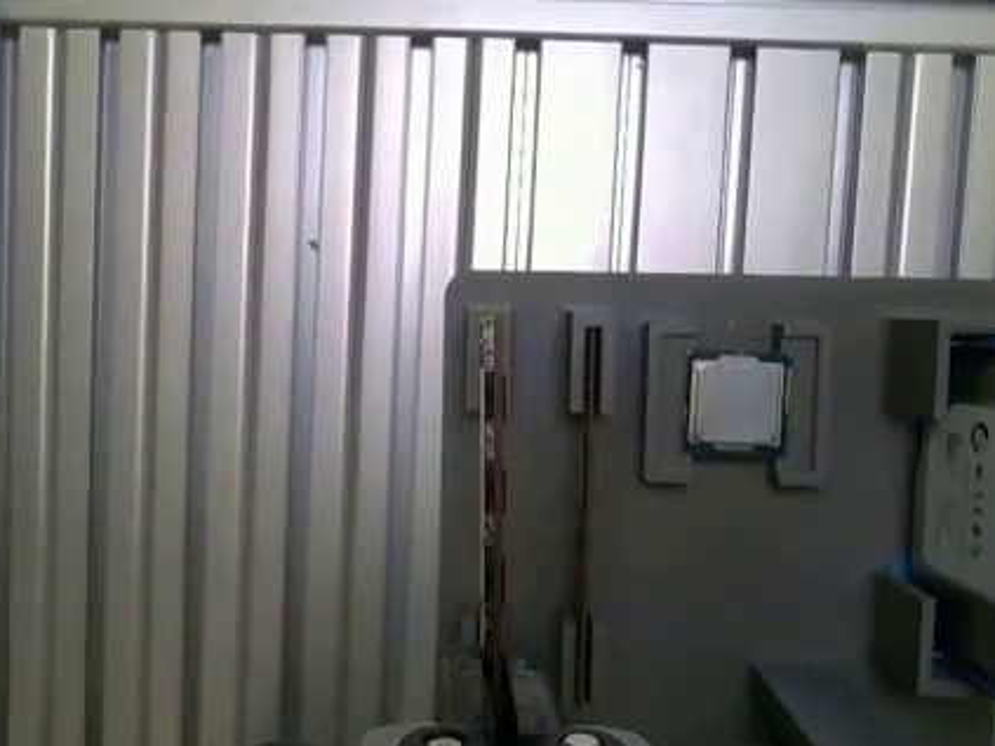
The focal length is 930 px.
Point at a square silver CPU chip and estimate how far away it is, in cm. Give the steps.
Position in the image: (739, 389)
Edges: (734, 456), (740, 353)
Apparent size = √((740 - 734)² + (456 - 353)²) = 103 px
Real size ≈ 3.7 cm
Distance = focal length · real size / apparent size = 930 · 3.7 / 103 = 33.4 cm
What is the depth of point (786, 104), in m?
0.34
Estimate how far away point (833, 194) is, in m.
0.34
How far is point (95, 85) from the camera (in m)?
0.35
